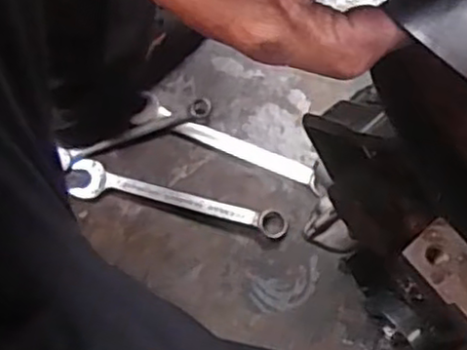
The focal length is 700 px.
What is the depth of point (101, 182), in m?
0.854
